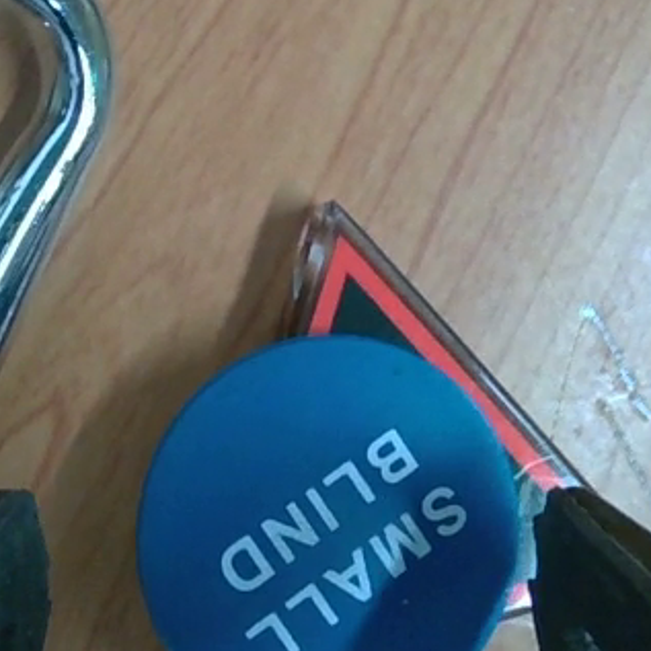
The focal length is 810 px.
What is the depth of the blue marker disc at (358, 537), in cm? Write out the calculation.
True size ≈ 4.5 cm
Edge pixels: (138, 537), (516, 537)
Size in pixels = 516 - 138 = 378 px
Depth = focal length · true size / size in pixels = 810 · 4.5 / 378 = 9.6 cm
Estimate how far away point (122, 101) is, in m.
0.112
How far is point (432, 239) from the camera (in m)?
0.117
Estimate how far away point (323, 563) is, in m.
0.094
